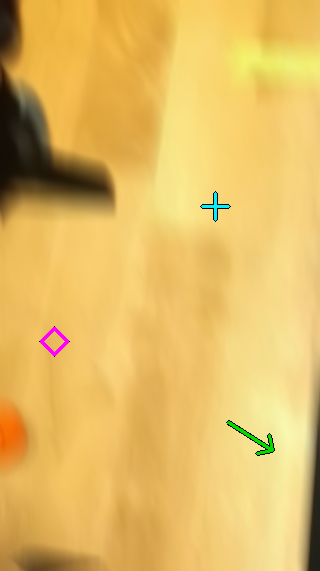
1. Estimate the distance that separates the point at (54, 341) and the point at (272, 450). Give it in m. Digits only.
0.186
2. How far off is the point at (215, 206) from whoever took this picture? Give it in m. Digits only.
0.545
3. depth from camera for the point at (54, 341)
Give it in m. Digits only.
0.530
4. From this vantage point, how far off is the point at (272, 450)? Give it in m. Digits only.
0.492
